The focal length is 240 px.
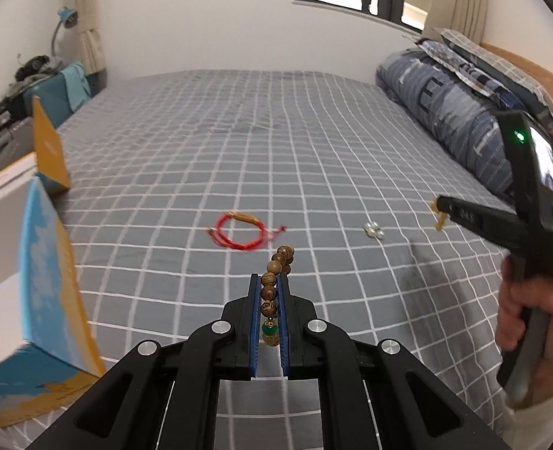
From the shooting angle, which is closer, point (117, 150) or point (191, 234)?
point (191, 234)

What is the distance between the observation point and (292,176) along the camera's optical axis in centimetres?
40.9

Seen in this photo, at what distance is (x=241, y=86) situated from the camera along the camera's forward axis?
2.690ft

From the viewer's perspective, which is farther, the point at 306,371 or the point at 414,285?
the point at 414,285

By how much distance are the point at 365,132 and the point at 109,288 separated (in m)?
0.717

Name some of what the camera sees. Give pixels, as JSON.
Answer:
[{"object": "wooden bead bracelet", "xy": [274, 277]}, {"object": "amber beads", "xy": [439, 219]}, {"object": "red cord bracelet", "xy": [240, 232]}]

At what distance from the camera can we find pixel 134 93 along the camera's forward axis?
0.751 meters

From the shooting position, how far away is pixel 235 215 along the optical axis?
314mm

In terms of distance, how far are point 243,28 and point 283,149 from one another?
798mm

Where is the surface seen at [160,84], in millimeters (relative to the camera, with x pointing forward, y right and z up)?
(797, -491, 604)

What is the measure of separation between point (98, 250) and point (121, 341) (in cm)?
13.4

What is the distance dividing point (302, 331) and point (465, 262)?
1.177ft

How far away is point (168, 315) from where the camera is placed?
0.206 meters

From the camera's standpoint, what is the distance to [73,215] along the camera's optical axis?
285mm

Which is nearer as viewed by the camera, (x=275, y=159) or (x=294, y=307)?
(x=294, y=307)

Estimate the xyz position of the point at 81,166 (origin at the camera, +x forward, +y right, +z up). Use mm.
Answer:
(404, -456, 138)

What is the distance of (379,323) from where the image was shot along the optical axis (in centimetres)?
21.9

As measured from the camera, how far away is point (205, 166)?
0.416m
